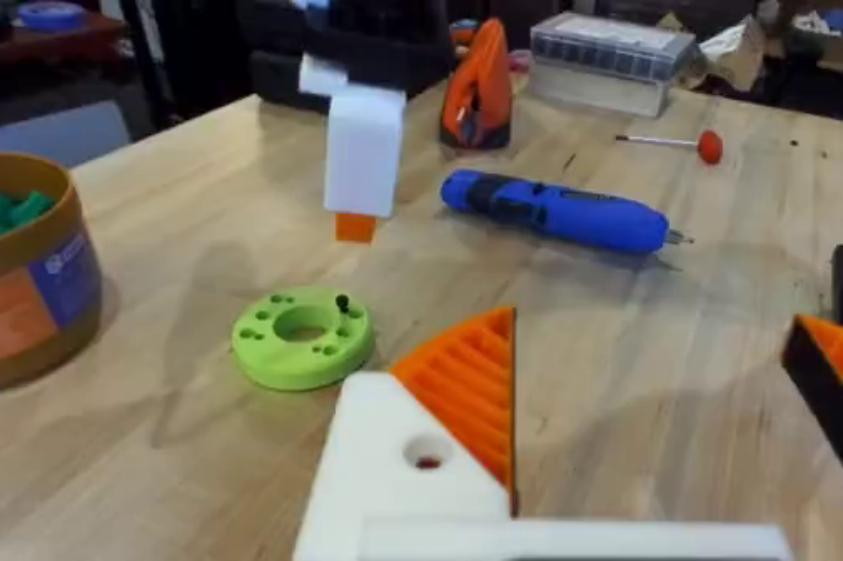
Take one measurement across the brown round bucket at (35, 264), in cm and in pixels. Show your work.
True size ≈ 14.1 cm
Edge pixels: (38, 159), (38, 374)
Size in the image = 374 − 159 = 215 px
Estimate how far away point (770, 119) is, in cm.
83.8
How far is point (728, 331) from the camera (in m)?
0.459
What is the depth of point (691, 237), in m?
0.565
